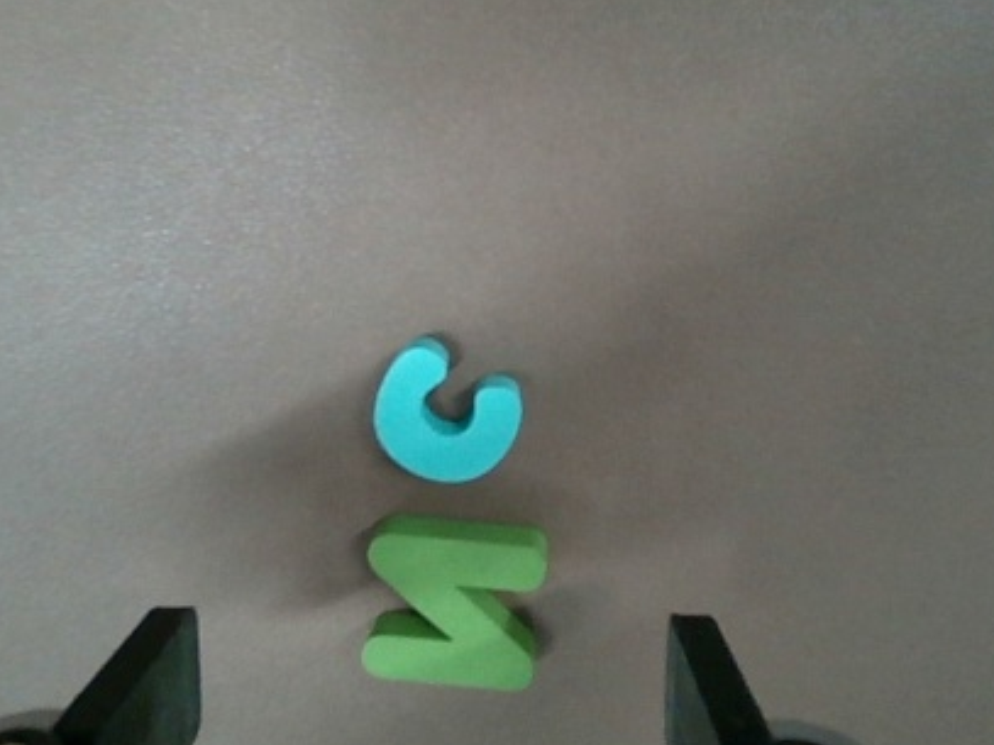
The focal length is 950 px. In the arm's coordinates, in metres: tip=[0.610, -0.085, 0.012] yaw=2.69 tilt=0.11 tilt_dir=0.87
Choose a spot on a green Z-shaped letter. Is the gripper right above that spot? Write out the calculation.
Green Z-shaped letter: at (453, 602)
Spot straight below the gripper: (436, 639)
Offset right in the picture ≈ 0.003 m
Offset up in the picture ≈ 0.008 m
Picture right, in the arm's axes = (cos(yaw), sin(yaw)) = (cos(2.69), sin(2.69)) = (-0.900, 0.436)
Picture up, in the arm's axes = (-sin(yaw), cos(yaw)) = (-0.436, -0.900)
Move = offset right * picture right + offset up * picture up = 0.003 * (-0.900, 0.436) + 0.008 * (-0.436, -0.900) = (-0.006, -0.006) m
Goal = tip + move = (0.610, -0.085) + (-0.006, -0.006) = (0.604, -0.091) m
Distance to move = sqrt((-0.006)^2 + (-0.006)^2) = 0.008 m
Lined up (within 0.02 m)? 0.008 < 0.02, so yes
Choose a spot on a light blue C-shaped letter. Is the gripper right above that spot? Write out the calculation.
Light blue C-shaped letter: at (445, 455)
Spot straight below the gripper: (436, 639)
Offset right in the picture ≈ 0.003 m
Offset up in the picture ≈ 0.037 m
Picture right, in the arm's axes = (cos(yaw), sin(yaw)) = (cos(2.69), sin(2.69)) = (-0.900, 0.436)
Picture up, in the arm's axes = (-sin(yaw), cos(yaw)) = (-0.436, -0.900)
Move = offset right * picture right + offset up * picture up = 0.003 * (-0.900, 0.436) + 0.037 * (-0.436, -0.900) = (-0.019, -0.032) m
Goal = tip + move = (0.610, -0.085) + (-0.019, -0.032) = (0.591, -0.117) m
Distance to move = sqrt((-0.019)^2 + (-0.032)^2) = 0.037 m
Lined up (within 0.02 m)? 0.037 >= 0.02, so no
